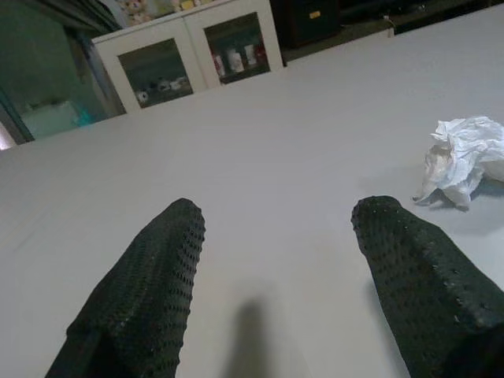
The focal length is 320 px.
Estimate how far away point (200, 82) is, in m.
1.15
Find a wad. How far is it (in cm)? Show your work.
Pixel: (462, 157)
Opposite edges: (455, 204), (471, 118)
Size in the image = √((471 - 455)² + (204 - 118)²) = 87 px
Real size ≈ 4.7 cm
Distance = focal length · real size / size in the image = 320 · 4.7 / 87 = 17.3 cm
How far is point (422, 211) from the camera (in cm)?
17.7
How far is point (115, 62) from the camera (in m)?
1.05
